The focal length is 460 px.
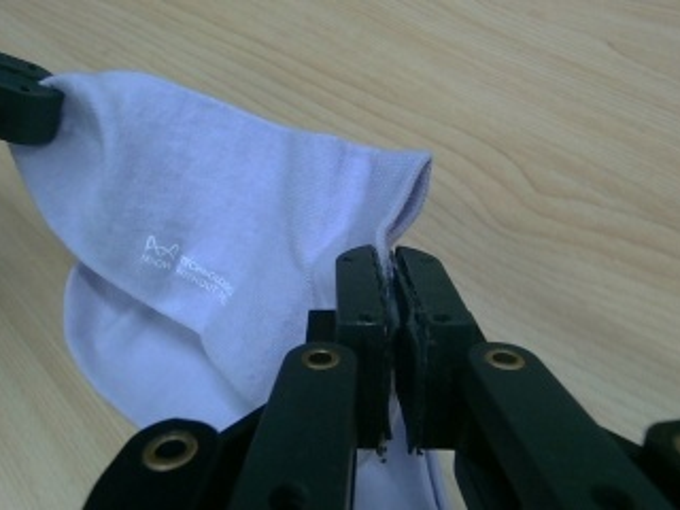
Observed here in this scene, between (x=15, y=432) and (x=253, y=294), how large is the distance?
0.416 feet

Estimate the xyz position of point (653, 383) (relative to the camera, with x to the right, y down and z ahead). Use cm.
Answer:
(11.0, 4.5, 16.0)

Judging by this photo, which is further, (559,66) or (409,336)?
(559,66)

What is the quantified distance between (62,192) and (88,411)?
0.087 metres

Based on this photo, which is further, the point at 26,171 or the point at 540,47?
the point at 540,47

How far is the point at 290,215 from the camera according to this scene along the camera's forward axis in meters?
0.137

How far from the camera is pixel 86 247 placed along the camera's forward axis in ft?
0.560

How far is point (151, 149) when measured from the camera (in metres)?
0.163

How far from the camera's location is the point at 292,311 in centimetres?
12.3

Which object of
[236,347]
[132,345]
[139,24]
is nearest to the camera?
[236,347]

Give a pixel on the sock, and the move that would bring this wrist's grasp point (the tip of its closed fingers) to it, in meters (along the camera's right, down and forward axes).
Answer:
(202, 256), offset (-0.058, -0.006, 0.050)

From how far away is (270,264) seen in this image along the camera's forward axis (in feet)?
0.453

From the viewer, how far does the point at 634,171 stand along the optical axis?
8.04 inches

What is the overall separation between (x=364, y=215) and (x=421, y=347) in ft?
0.164

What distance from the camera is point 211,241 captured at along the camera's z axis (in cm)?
16.1

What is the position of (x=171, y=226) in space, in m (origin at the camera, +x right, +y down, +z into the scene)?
(-0.060, -0.010, 0.164)

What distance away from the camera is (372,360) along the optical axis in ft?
0.248
